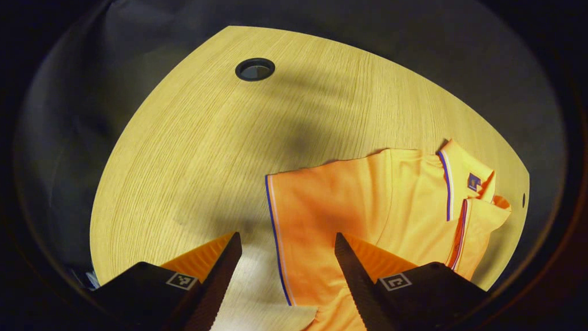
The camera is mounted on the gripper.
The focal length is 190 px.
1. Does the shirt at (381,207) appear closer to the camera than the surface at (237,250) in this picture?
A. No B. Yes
A
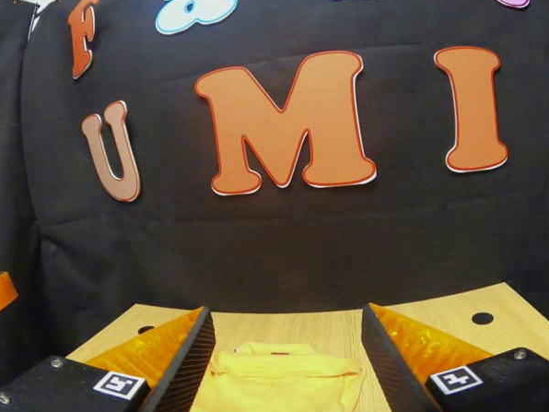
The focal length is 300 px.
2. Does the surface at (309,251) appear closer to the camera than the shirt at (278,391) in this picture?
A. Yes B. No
B
